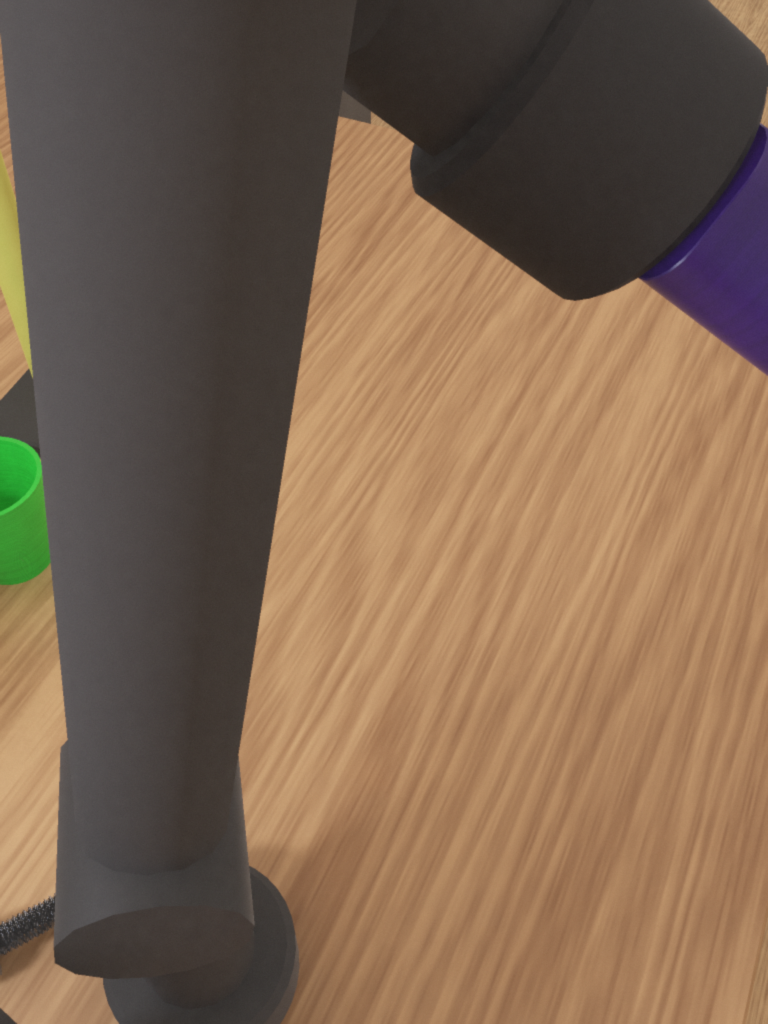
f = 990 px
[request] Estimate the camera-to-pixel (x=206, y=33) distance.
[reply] 13.3 cm
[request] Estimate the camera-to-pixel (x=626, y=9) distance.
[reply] 19.4 cm
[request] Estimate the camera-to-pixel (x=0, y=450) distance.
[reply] 63.7 cm
